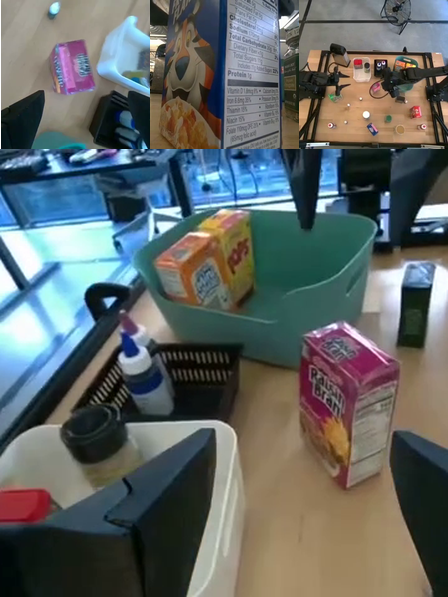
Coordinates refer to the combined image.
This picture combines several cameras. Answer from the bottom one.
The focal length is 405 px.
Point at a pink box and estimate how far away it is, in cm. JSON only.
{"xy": [347, 403], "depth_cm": 28.5}
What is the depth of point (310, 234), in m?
0.525
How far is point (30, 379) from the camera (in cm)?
200.0
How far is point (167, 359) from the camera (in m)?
0.464
